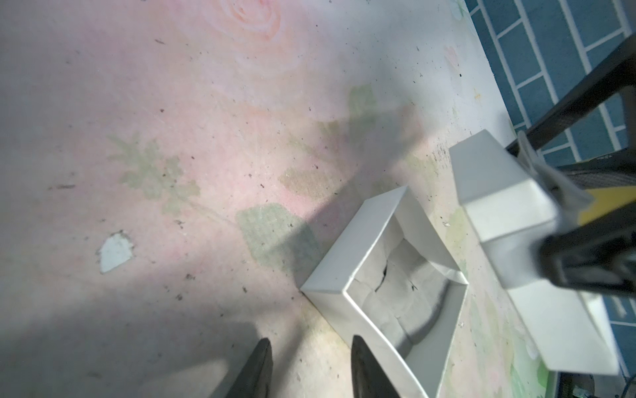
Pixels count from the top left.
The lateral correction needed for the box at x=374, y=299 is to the right.
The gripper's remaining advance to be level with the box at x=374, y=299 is 3 centimeters.
